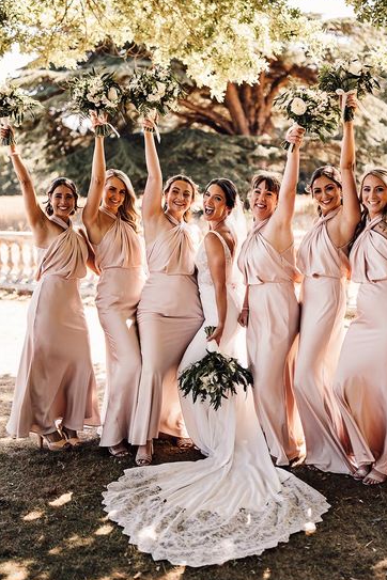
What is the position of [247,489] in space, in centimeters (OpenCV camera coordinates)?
(41, 151, 468)

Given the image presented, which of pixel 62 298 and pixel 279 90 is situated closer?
pixel 62 298

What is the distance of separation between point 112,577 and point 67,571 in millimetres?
288

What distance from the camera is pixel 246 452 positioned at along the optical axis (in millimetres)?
5166

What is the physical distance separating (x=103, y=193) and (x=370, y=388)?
9.73 feet

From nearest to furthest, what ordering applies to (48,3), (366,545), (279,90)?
(366,545) < (48,3) < (279,90)

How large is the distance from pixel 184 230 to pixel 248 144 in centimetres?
1422

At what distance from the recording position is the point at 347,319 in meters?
12.1

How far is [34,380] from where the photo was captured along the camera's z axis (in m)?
5.60

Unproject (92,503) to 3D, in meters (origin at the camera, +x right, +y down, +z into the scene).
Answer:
(-0.76, 1.61, 4.68)

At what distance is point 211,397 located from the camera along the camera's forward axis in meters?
5.20

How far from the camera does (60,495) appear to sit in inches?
189

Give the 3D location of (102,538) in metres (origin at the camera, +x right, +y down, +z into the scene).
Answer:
(-0.61, 1.66, 4.14)

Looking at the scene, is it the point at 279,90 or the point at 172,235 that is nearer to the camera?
the point at 172,235

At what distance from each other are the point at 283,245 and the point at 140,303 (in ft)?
4.65

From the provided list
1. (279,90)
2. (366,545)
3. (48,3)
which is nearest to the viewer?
(366,545)

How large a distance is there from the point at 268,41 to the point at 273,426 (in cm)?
507

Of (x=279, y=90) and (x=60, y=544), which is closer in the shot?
(x=60, y=544)

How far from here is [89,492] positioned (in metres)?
4.84

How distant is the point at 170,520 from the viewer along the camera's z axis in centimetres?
429

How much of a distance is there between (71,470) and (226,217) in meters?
2.61

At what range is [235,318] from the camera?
5.65 m

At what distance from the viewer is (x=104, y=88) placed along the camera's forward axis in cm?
561
